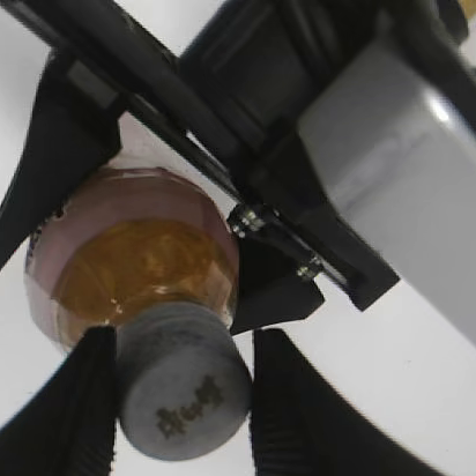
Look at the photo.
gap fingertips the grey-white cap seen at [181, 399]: 15 mm
